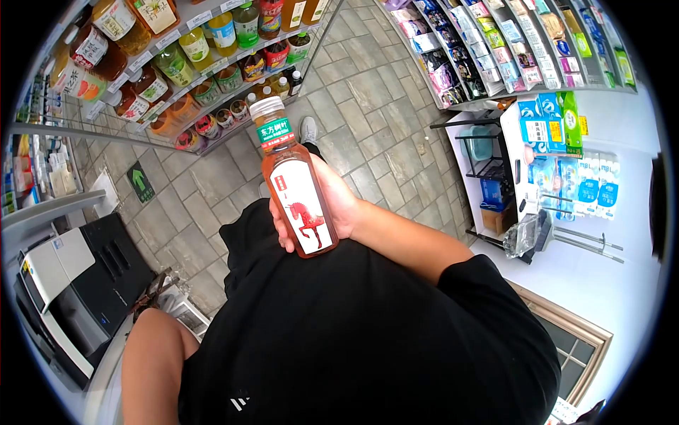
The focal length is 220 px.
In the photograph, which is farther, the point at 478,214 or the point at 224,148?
the point at 478,214

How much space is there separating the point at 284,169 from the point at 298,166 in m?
0.016

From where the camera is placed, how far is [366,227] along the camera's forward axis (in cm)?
32.0

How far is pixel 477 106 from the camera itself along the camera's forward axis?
4.150ft

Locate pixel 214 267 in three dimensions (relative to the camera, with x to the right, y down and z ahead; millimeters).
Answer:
(-815, 397, 1248)

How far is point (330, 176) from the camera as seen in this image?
28.5 centimetres

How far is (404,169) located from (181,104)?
1.494 m

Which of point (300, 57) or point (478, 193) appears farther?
point (478, 193)

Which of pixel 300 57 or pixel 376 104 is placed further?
pixel 376 104

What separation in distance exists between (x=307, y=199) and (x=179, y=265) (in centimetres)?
144.8

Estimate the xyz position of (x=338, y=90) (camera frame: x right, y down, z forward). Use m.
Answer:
(0.011, -0.801, 1.330)

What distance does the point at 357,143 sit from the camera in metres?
1.435

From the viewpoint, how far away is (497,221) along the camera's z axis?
1.522 metres

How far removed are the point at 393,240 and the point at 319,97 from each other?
1.263 metres

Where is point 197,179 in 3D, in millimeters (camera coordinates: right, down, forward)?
(-860, -174, 1144)

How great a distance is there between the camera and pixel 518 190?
3.580ft

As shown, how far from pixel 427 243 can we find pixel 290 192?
0.705 feet

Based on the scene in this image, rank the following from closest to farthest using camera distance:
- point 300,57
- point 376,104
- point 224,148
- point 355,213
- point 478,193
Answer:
point 355,213
point 300,57
point 224,148
point 376,104
point 478,193

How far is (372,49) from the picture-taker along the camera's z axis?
4.383 ft

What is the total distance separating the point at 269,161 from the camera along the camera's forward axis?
241mm

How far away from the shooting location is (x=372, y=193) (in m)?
1.532

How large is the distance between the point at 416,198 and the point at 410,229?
149.2 cm

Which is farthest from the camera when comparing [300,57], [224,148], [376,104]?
[376,104]
